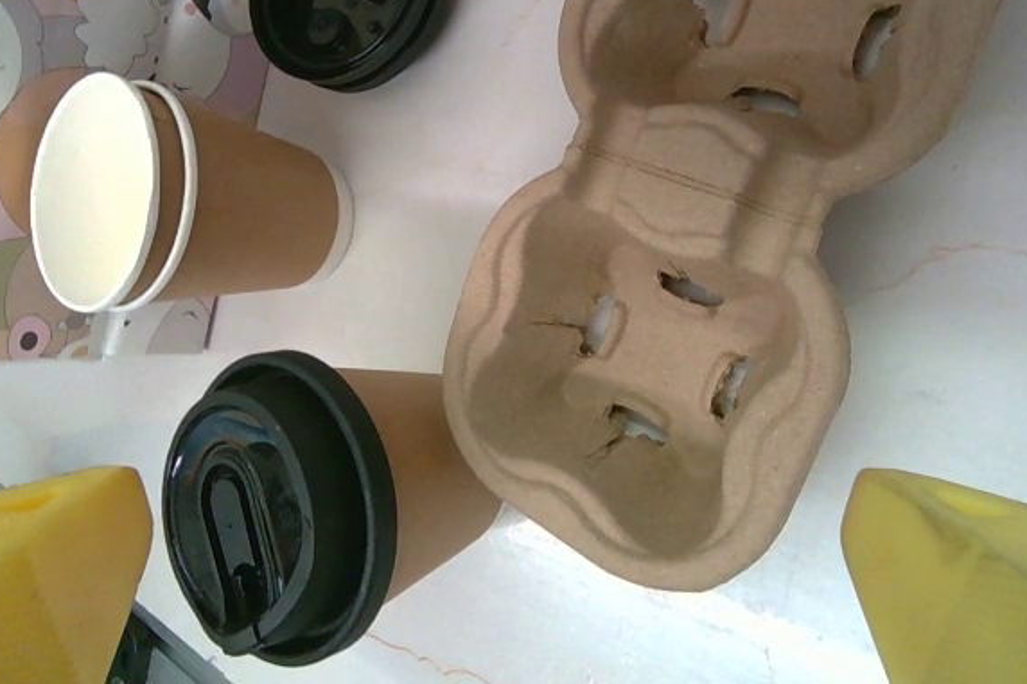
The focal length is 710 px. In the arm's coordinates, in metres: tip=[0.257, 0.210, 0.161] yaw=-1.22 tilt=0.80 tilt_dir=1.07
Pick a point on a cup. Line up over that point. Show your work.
Cup: at (164, 200)
Going straight down, the gripper lands at: (724, 419)
Offset right in the image ~ -0.169 m
Offset up in the image ~ 0.065 m
Image right, in the arm's axes = (cos(yaw), sin(yaw)) = (cos(-1.22), sin(-1.22)) = (0.344, -0.939)
Image up, in the arm's axes = (-sin(yaw), cos(yaw)) = (0.939, 0.344)
Move = offset right * image right + offset up * image up = -0.169 * (0.344, -0.939) + 0.065 * (0.939, 0.344) = (0.003, 0.181) m
Goal = tip + move = (0.257, 0.210) + (0.003, 0.181) = (0.260, 0.391) m
Length of the move = sqrt(0.003**2 + 0.181**2) = 0.181 m
Lined up to begin with (within 0.02 m)? 0.181 >= 0.02, so no
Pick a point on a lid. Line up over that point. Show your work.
Lid: at (280, 514)
Going straight down, the gripper lands at: (724, 419)
Offset right in the image ~ -0.100 m
Offset up in the image ~ -0.026 m
Image right, in the arm's axes = (cos(yaw), sin(yaw)) = (cos(-1.22), sin(-1.22)) = (0.344, -0.939)
Image up, in the arm's axes = (-sin(yaw), cos(yaw)) = (0.939, 0.344)
Move = offset right * image right + offset up * image up = -0.100 * (0.344, -0.939) + (-0.026) * (0.939, 0.344) = (-0.059, 0.085) m
Goal = tip + move = (0.257, 0.210) + (-0.059, 0.085) = (0.198, 0.295) m
Length of the move = sqrt((-0.059)**2 + 0.085**2) = 0.103 m
Lined up to begin with (within 0.02 m)? 0.103 >= 0.02, so no
